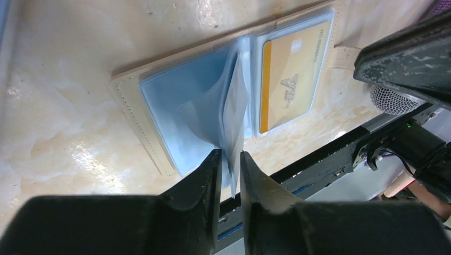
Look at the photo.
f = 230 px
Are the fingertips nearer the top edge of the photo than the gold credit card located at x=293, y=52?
no

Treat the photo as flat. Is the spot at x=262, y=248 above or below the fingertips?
below

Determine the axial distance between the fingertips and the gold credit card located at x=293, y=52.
about 5.9 centimeters

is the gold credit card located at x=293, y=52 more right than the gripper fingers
yes

